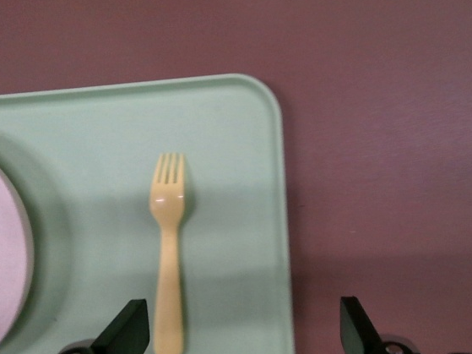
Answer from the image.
How far in the gripper's pointing direction does the tray seen at (77, 149) lie beyond the fingertips? Approximately 9.8cm.
To line the hand up with the fork seen at (167, 183), how far left or right, and how far up or down? 6.0cm left, 5.2cm up.
What is the up/down distance the TCP must travel in the tool frame to align with the plate seen at (13, 242)? 0.7cm up.
Teleop check — nudging the hand 5cm forward, would it still be short of the plate seen at (13, 242)? Write 1 for yes and 0 for no. 1
What's the forward offset of the fork seen at (167, 183) from the fingertips along the tool axis? Approximately 8.0cm.
Is the tray seen at (77, 149) found on the right side of the jaws from the camera's view? Write 1 for yes and 0 for no. 0
To center the gripper on the plate seen at (13, 242), go left or right? Left.
